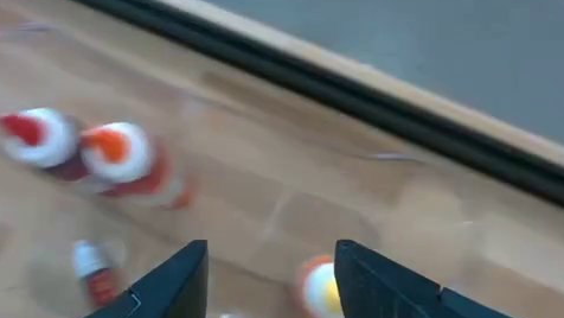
Looking at the image, how far left or right of the fingertips is the orange bottle located at [125, 154] (inches)?
Left: 2.7 in
To aim straight at the orange bottle located at [125, 154], how far up or down in the gripper's own frame should the gripper travel (inches)?
Up: 0.4 in
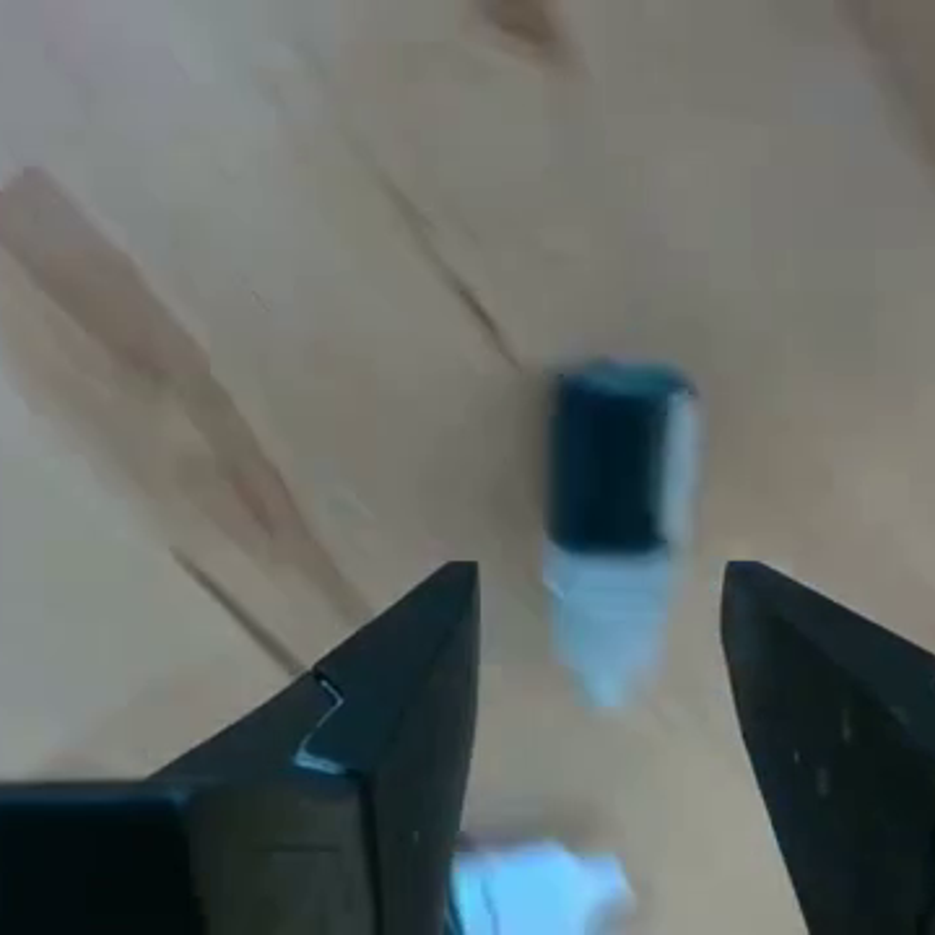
Looking at the image, how far left or right of the fingertips is the white cap located at [528, 892] (inches)?
Left: 0.5 in
To aim straight at the white cap located at [528, 892], how far up or down in the gripper's own frame should the gripper travel (inches)?
Down: 2.2 in
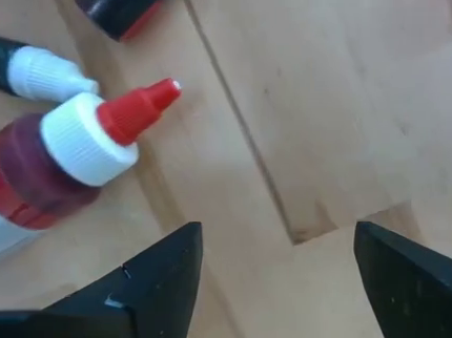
Looking at the image, how far left or right of the fingertips is the white cap located at [46, 78] (inches)?
Left: 3.2 in
To aim straight at the white cap located at [46, 78], how far up or down in the gripper's own frame should the gripper travel (inches)?
Up: 1.9 in
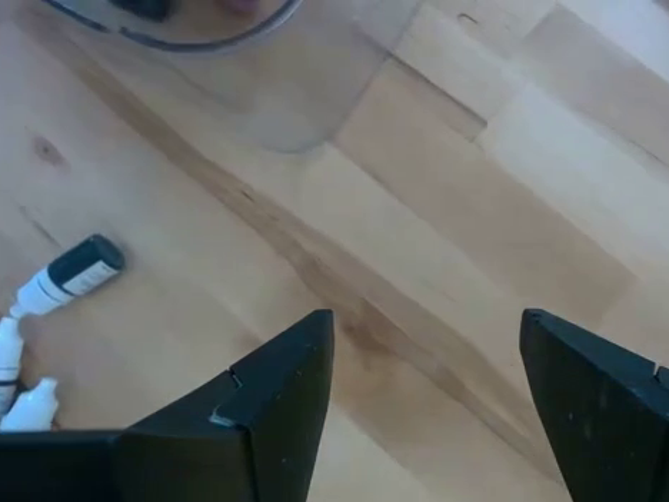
Looking at the image, how far left or right of the fingertips is the white cap located at [32, 414] (inches)?
Left: 6.3 in
To aim straight at the white cap located at [32, 414], how far up or down in the gripper's own frame should the gripper travel (inches)?
Down: 2.8 in
